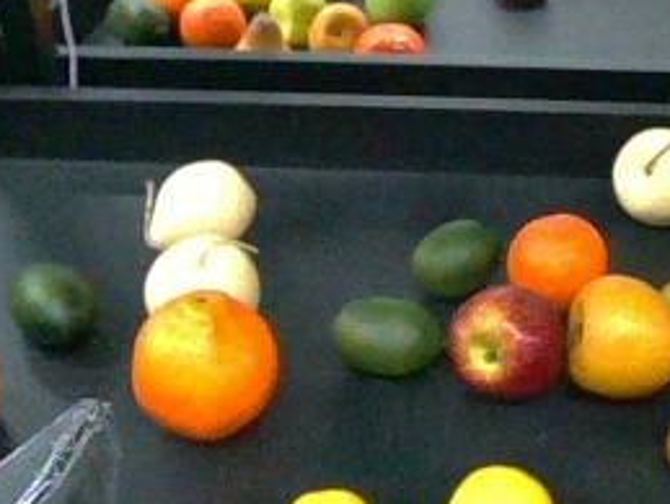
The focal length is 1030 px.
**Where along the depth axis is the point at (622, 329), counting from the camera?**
Roughly 0.696 m.

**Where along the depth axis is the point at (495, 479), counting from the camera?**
Roughly 0.606 m.

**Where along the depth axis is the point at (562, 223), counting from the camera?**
Roughly 0.806 m.

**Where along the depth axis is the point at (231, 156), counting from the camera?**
Roughly 1.047 m.

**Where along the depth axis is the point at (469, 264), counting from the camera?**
Roughly 0.828 m.

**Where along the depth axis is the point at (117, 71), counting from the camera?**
Roughly 1.158 m.

